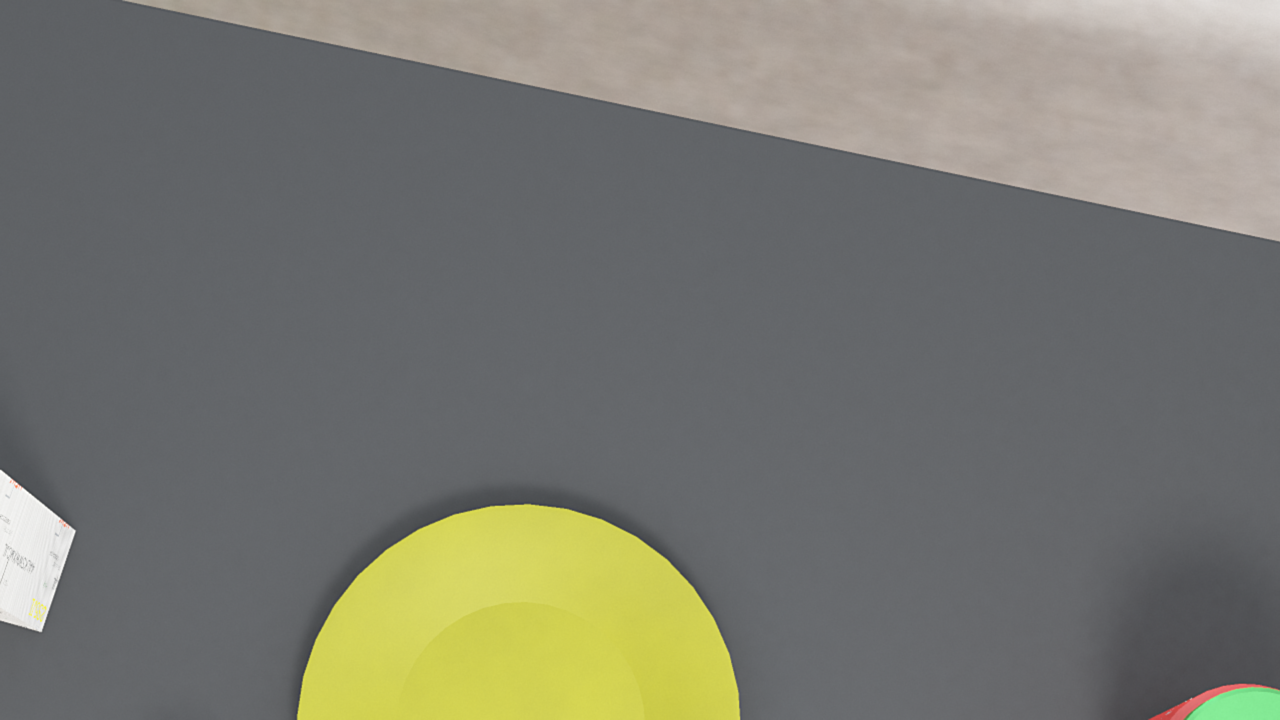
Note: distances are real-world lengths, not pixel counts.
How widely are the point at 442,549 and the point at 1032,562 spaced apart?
277mm

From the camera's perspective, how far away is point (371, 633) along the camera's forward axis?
1.149 m

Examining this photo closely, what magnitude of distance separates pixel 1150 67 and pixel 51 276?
0.741 metres

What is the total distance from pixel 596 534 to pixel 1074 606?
227 millimetres

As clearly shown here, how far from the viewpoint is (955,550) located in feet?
3.850

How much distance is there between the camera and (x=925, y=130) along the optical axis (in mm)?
1792

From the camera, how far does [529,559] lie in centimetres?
115.9

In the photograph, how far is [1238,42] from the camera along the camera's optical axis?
1.527m

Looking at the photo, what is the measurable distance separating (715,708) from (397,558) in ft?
0.532

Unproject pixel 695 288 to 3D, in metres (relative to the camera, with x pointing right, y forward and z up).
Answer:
(0.027, 1.203, 0.035)

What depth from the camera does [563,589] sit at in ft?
3.807

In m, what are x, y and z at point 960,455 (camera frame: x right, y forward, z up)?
(0.153, 1.184, -0.045)

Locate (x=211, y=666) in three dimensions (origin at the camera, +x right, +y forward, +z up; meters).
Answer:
(-0.199, 1.158, -0.143)

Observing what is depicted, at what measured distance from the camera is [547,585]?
116.1cm

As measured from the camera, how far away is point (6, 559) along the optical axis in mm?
1074

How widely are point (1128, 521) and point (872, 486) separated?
122 mm

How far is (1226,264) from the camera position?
1.208m

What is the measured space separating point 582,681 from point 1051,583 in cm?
22.5
